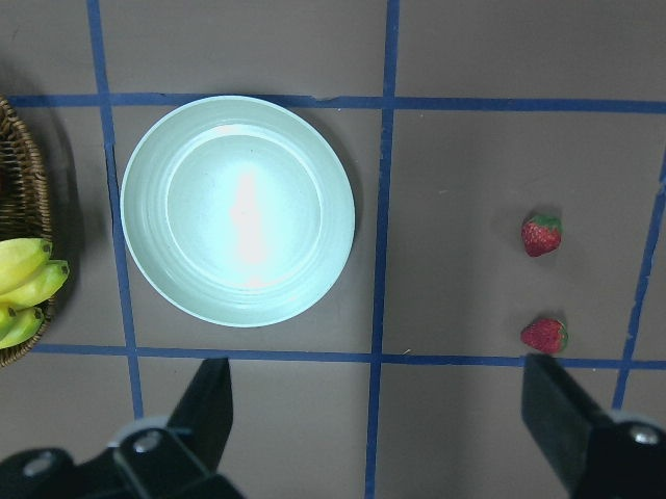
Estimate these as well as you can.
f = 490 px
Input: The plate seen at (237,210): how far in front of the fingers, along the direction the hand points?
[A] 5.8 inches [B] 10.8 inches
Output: [B] 10.8 inches
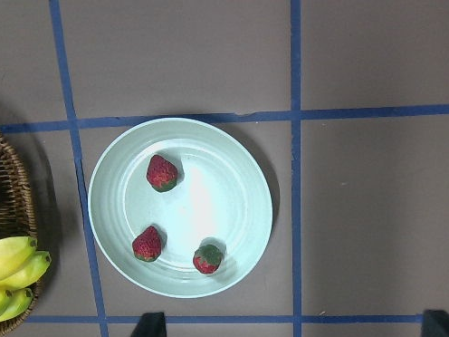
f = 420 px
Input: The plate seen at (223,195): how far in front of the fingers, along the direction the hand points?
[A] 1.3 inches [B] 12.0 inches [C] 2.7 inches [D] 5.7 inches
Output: [B] 12.0 inches
